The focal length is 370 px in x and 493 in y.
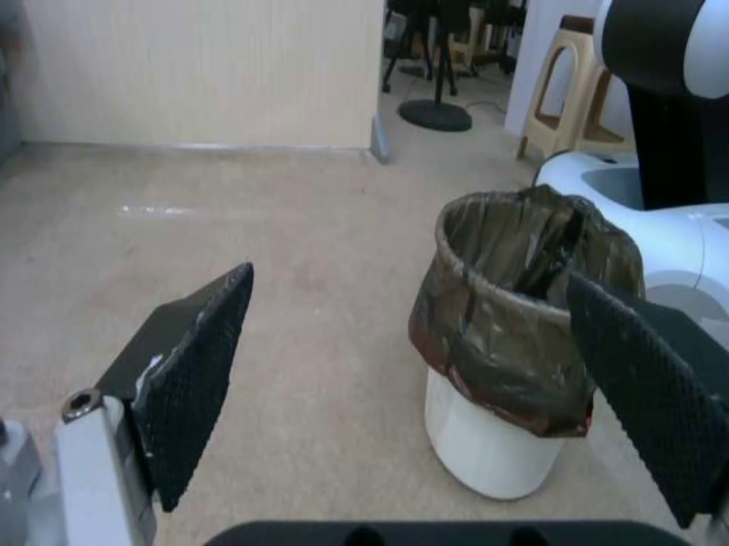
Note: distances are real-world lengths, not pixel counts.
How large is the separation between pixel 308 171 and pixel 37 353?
867mm

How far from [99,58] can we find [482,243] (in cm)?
130.6

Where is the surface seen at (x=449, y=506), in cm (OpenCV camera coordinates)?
(11.6, 22.9, 49.2)

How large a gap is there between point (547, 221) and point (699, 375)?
1.755 feet

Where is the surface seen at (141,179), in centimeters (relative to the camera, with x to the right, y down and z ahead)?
(-67.4, -22.5, 112.6)

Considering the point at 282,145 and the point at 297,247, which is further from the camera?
the point at 282,145

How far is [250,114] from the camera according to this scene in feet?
4.51

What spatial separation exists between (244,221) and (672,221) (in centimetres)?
94.2

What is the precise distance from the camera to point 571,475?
1.793 ft

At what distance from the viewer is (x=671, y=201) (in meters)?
0.80

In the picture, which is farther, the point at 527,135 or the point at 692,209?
the point at 527,135

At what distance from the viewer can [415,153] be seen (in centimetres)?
159.4

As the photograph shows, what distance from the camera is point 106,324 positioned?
2.219ft

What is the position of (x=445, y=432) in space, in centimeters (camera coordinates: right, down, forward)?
(11.5, 16.3, 51.8)

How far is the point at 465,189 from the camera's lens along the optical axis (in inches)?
53.26

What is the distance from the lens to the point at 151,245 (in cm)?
88.3

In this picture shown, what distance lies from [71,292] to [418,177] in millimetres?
1068

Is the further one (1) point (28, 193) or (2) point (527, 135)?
(2) point (527, 135)

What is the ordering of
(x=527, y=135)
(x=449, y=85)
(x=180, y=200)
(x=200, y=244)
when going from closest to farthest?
(x=200, y=244)
(x=180, y=200)
(x=527, y=135)
(x=449, y=85)

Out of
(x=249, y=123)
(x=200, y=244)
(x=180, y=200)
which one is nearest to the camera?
(x=200, y=244)

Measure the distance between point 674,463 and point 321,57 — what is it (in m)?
1.45

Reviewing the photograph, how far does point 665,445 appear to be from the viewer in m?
0.08

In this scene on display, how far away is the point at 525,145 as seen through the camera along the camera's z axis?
1668 millimetres
